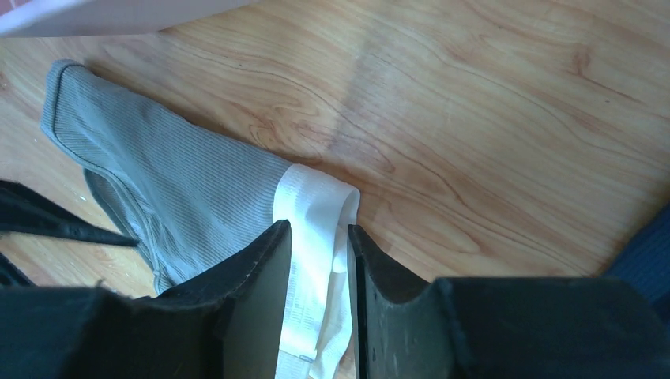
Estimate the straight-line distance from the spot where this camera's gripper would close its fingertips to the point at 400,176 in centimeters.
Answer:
4.4

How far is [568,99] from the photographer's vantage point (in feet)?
0.380

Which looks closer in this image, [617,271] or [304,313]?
[617,271]

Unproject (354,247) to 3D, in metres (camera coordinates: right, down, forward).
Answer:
(0.007, 0.019, 0.109)

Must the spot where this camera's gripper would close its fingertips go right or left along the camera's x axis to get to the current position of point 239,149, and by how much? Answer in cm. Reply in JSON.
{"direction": "left", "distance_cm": 4.4}

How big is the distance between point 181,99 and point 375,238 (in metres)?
0.140

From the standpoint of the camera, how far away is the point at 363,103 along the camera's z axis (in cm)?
15.1

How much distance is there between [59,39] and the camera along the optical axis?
0.780 feet

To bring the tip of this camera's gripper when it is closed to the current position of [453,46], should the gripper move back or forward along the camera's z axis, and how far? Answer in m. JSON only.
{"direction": "back", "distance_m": 0.023}

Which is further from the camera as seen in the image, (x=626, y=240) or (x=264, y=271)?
(x=626, y=240)

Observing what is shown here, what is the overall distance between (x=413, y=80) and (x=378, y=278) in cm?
8.9

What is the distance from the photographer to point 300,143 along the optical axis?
0.173m

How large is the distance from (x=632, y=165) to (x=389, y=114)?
8.7 centimetres

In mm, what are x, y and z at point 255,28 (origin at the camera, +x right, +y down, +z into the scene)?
(-37, -77, 163)

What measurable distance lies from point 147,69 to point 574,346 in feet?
0.783

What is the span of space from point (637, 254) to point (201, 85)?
210mm

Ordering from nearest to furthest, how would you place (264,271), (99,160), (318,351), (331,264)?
(264,271), (331,264), (318,351), (99,160)

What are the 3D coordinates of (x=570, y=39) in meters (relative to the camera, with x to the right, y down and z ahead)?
(0.079, -0.049, 0.110)

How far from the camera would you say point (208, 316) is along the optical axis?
0.054 m

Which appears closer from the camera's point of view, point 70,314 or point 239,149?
point 70,314

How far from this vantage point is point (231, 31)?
0.169 metres

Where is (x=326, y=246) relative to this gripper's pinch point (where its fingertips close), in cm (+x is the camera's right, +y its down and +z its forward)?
(0.4, 1.0, 1.1)

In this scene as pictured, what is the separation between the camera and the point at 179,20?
16.9 centimetres

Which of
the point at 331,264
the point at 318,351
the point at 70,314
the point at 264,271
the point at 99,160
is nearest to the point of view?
the point at 70,314

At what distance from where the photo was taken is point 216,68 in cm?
18.2

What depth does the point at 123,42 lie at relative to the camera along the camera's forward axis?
20.8cm
